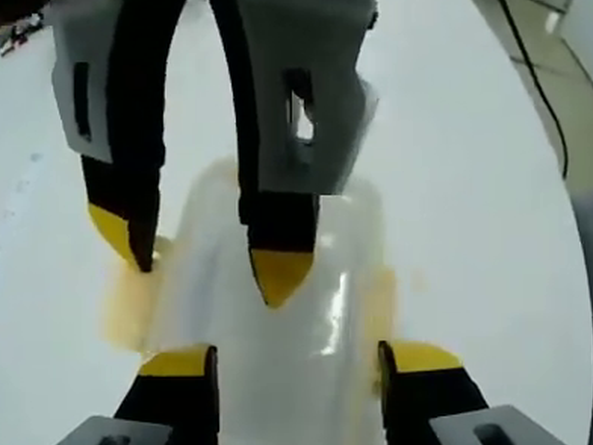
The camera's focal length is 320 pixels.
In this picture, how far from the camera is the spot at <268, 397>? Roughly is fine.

19 cm

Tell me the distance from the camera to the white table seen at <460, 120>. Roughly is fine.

28 cm

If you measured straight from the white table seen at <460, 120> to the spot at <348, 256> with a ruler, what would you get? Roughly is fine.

19 cm

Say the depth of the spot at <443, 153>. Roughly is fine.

27 cm

